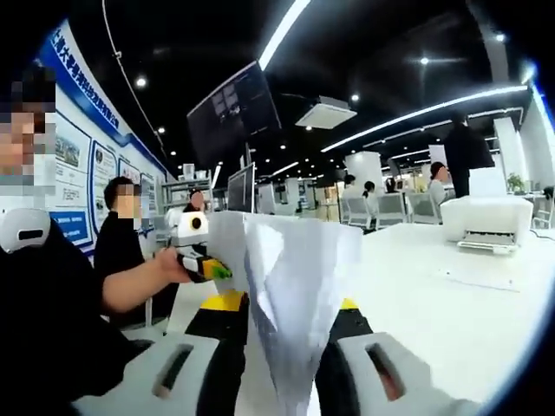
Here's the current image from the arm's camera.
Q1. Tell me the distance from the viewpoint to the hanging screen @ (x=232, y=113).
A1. The hanging screen @ (x=232, y=113) sits about 74.2 centimeters away.

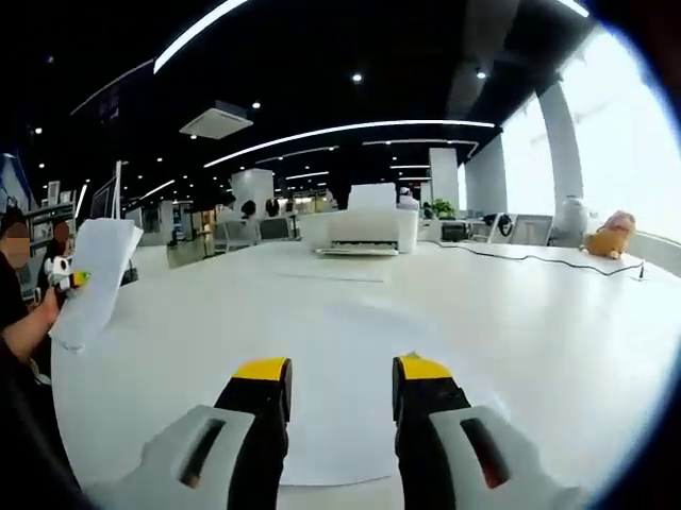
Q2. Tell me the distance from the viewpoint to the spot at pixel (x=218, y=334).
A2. The spot at pixel (x=218, y=334) sits about 25.8 centimeters away.

